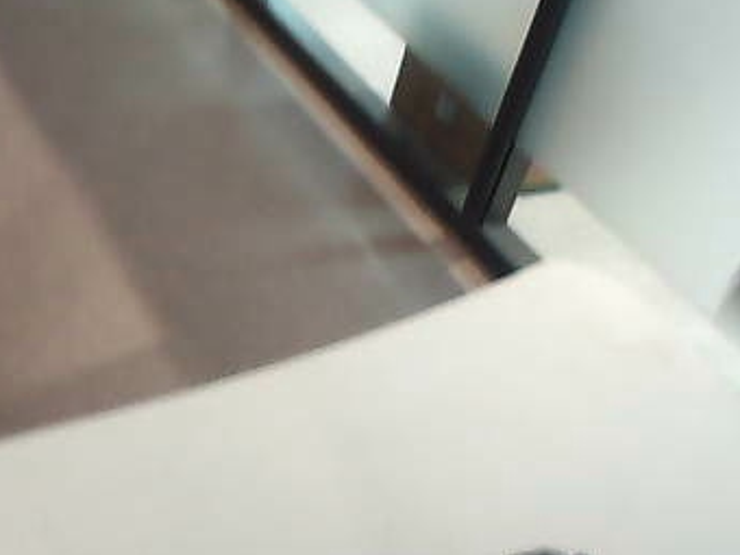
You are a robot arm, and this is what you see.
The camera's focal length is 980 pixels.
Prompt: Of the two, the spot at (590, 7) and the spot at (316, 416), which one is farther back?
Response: The spot at (590, 7) is the farther one.

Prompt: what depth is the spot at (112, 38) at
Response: The camera is 2.43 metres from the spot at (112, 38).

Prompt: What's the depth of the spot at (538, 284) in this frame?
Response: Looks like 0.74 metres.

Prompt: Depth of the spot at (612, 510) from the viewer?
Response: The spot at (612, 510) sits about 0.58 metres away.

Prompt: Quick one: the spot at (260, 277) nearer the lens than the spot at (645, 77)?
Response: No.

